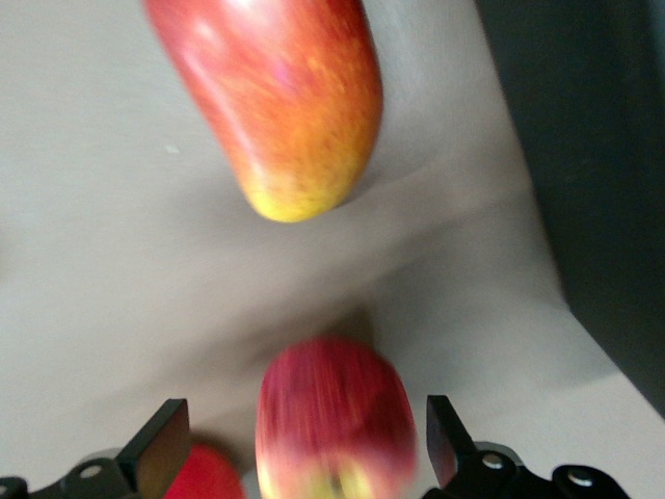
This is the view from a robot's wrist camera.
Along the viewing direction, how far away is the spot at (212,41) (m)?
about 0.111 metres
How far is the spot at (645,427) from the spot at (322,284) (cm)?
about 20.1 centimetres
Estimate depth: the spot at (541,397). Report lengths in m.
about 0.217 metres
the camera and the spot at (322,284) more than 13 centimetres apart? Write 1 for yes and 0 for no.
1
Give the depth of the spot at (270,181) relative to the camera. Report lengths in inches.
about 5.2 inches
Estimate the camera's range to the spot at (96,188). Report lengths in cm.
about 17.6 centimetres
